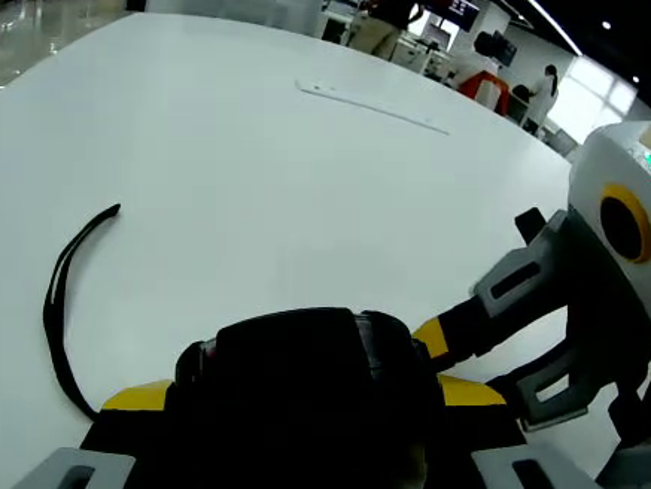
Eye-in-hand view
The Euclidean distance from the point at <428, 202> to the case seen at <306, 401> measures 26.2 cm.
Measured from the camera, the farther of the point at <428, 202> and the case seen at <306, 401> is the point at <428, 202>.
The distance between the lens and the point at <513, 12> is 414.4 cm.
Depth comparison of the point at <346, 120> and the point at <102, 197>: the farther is the point at <346, 120>.
